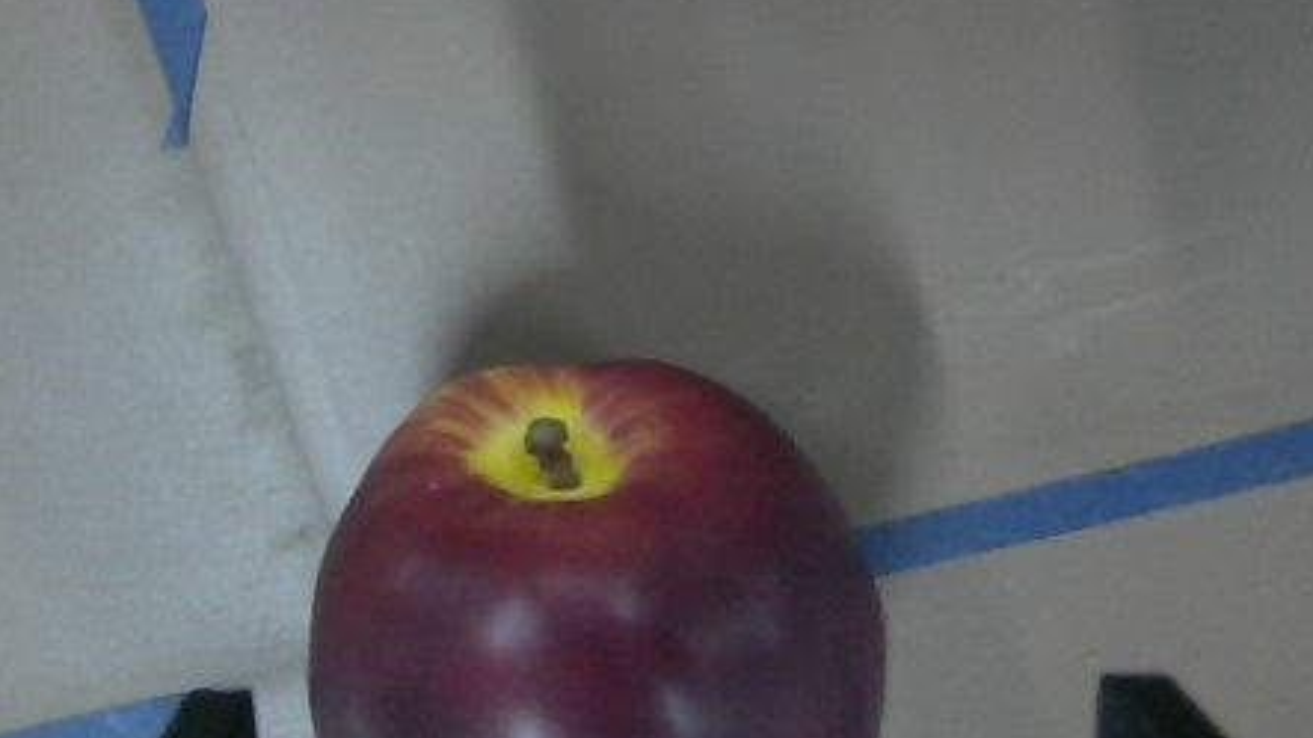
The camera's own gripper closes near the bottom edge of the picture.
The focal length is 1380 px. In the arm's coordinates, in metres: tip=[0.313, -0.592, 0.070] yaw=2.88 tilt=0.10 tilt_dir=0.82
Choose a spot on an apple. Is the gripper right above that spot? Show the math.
Apple: pixel (597, 629)
Spot straight below the gripper: (667, 684)
Error right in the image ≈ -0.008 m
Error up in the image ≈ 0.006 m
Image right, in the arm's axes = (cos(yaw), sin(yaw)) = (cos(2.88), sin(2.88)) = (-0.966, 0.259)
Image up, in the arm's axes = (-sin(yaw), cos(yaw)) = (-0.259, -0.966)
Move = error right × image right + error up × image up = -0.008 × (-0.966, 0.259) + 0.006 × (-0.259, -0.966) = (0.006, -0.008) m
Goal = tip + move = (0.313, -0.592) + (0.006, -0.008) = (0.319, -0.600) m
Distance to move = √(0.006² + (-0.008)²) = 0.010 m
Lined up (within 0.02 m)? 0.010 < 0.02, so yes
